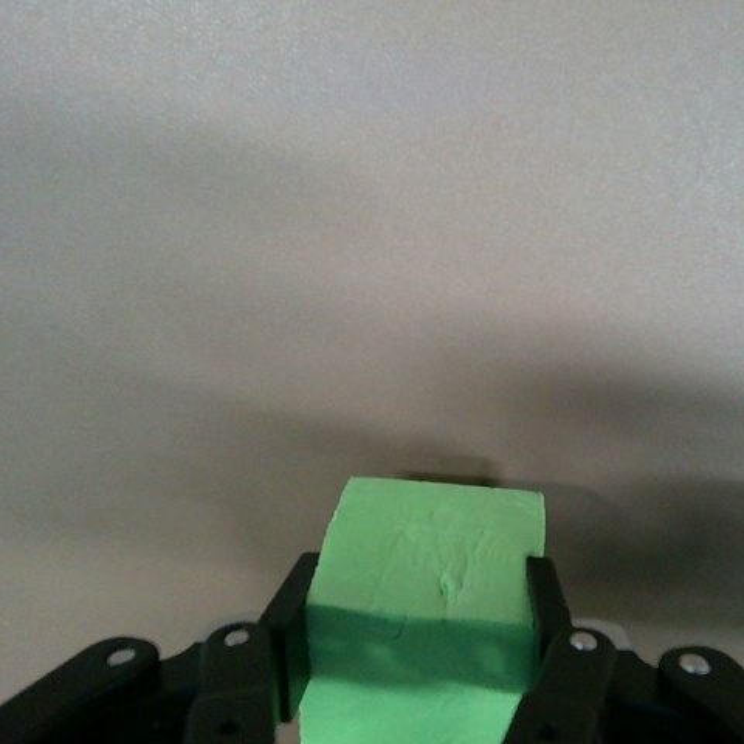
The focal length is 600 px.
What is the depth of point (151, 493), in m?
0.212
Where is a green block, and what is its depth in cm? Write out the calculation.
Pixel: (419, 608)
Edges: (307, 608), (533, 625)
Size in pixels = √((533 - 307)² + (625 - 608)²) = 227 px
Real size ≈ 4.9 cm
Distance from the camera = focal length × real size / size in pixels = 600 × 4.9 / 227 = 13.0 cm
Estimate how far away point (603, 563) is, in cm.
22.0
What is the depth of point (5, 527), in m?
0.217
